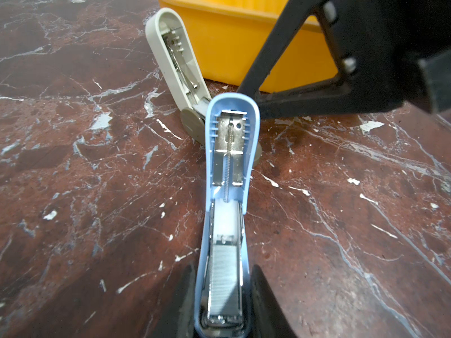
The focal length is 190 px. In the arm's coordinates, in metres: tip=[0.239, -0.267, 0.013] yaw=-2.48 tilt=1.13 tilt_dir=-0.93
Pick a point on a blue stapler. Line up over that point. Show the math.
Blue stapler: at (225, 204)
Going straight down, the gripper lands at: (223, 277)
Offset right in the image ≈ 0.001 m
Offset up in the image ≈ 0.032 m
Image right, in the arm's axes = (cos(yaw), sin(yaw)) = (cos(-2.48), sin(-2.48)) = (-0.789, -0.614)
Image up, in the arm's axes = (-sin(yaw), cos(yaw)) = (0.614, -0.789)
Move = offset right · image right + offset up · image up = 0.001 · (-0.789, -0.614) + 0.032 · (0.614, -0.789) = (0.019, -0.026) m
Target = tip + move = (0.239, -0.267) + (0.019, -0.026) = (0.258, -0.293) m
Distance to move = √(0.019² + (-0.026)²) = 0.032 m
Lined up before the move (within 0.02 m)? 0.032 ≥ 0.02, so no
